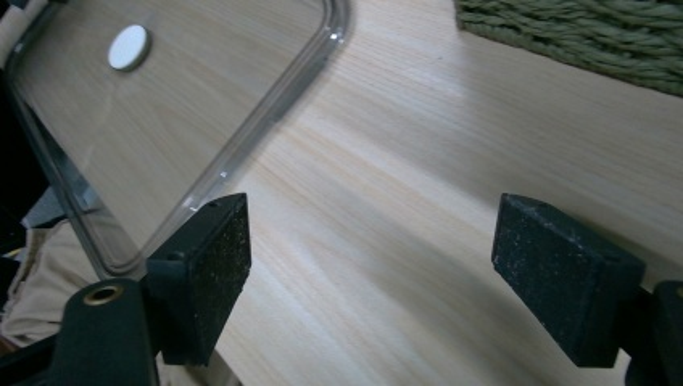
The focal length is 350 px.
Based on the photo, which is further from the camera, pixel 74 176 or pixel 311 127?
pixel 74 176

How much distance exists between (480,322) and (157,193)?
0.576ft

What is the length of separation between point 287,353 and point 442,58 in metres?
0.140

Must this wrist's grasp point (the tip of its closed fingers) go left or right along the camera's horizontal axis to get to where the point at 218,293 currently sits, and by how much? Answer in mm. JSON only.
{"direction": "left", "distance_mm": 36}

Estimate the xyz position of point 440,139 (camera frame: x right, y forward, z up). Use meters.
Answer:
(0.040, 0.141, 0.022)

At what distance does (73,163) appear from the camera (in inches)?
9.43

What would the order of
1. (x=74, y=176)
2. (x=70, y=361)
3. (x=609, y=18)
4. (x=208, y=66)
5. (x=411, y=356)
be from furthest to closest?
(x=74, y=176), (x=208, y=66), (x=411, y=356), (x=609, y=18), (x=70, y=361)

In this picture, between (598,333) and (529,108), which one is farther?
(529,108)

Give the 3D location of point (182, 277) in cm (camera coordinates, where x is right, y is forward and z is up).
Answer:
(-2.9, 6.4, -1.6)

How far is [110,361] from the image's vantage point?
49 millimetres

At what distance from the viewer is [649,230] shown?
0.107 metres

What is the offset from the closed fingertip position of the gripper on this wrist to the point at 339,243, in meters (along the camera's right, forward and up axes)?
(-0.010, 0.034, -0.015)

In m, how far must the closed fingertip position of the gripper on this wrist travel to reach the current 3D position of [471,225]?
0.042

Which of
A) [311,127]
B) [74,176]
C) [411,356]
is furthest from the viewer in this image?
[74,176]

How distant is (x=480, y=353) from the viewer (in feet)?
0.379

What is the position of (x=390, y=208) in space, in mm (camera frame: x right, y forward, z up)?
(20, 142, -6)

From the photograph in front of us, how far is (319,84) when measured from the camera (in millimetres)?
174

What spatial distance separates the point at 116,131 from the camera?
0.230 meters

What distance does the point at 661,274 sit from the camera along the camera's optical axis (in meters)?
0.103

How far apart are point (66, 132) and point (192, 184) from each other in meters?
0.141

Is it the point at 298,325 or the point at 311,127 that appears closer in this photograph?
the point at 298,325

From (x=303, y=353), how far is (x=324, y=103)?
4.38 inches

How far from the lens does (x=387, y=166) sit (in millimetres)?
147

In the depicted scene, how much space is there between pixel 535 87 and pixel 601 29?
2.8 cm

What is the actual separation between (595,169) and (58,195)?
302 millimetres

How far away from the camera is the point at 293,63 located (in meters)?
0.184

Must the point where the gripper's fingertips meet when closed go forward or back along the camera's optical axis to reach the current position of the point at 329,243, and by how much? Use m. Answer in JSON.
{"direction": "forward", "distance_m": 0.036}
